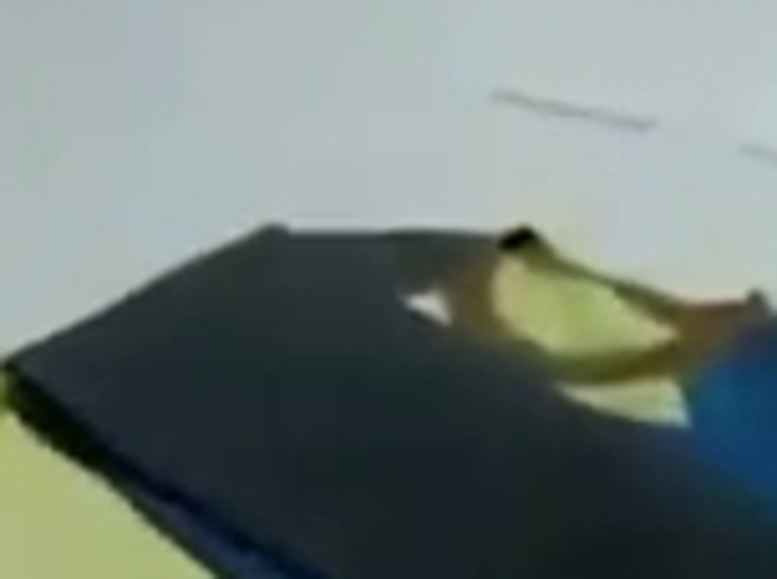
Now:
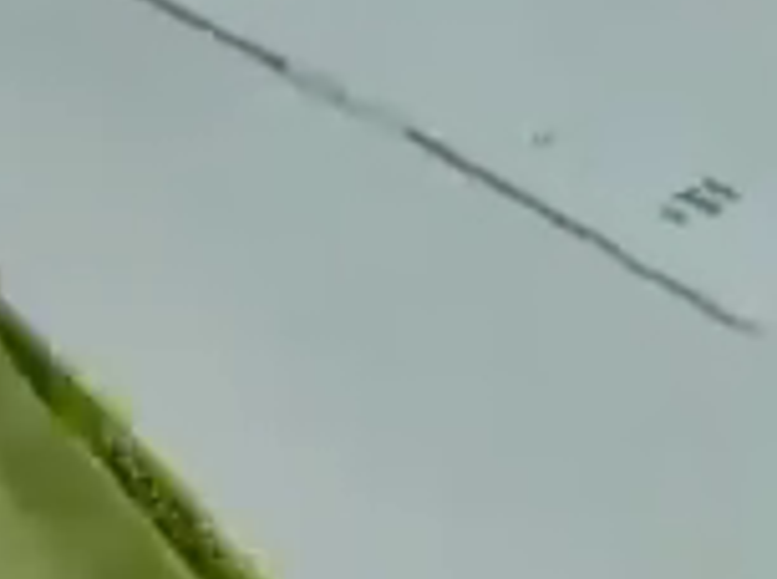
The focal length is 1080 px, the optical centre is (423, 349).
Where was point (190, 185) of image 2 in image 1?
[619, 178]
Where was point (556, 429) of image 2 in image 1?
out of view
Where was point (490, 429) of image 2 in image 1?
out of view
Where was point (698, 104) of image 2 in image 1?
out of view
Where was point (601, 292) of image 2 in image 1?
out of view
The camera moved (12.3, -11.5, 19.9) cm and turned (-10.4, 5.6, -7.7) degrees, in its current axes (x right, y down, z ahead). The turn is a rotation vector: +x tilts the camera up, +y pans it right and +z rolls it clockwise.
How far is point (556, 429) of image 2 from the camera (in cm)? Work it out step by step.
Same point in image 1: out of view, so can't triangulate
Depth ~ 21.7 cm
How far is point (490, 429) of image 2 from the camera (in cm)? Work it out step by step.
Same point in image 1: out of view, so can't triangulate
Depth ~ 21.7 cm
